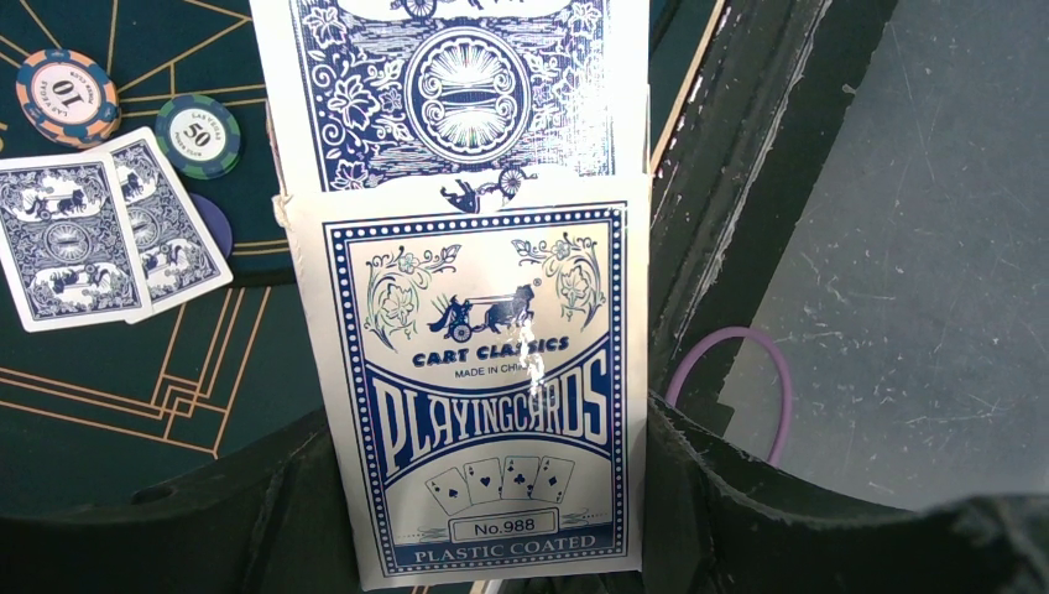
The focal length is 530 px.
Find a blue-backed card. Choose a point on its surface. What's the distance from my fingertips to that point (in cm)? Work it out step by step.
Where the fingertips would meet: pixel (504, 389), depth ≈ 14.8 cm
Blue-backed card: pixel (179, 256), depth ≈ 28.4 cm
Forward = object depth - fingertip depth = 28.4 - 14.8 = 13.6 cm
Right of the fingertips ≈ -18.3 cm
Down from the fingertips ≈ -4.8 cm
Distance = sqrt(forward^2 + right^2 + down^2) = sqrt(13.6^2 + (-18.3)^2 + (-4.8)^2) = 23.3 cm
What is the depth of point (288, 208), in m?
0.09
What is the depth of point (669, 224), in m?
0.36
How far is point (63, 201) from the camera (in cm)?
27.0
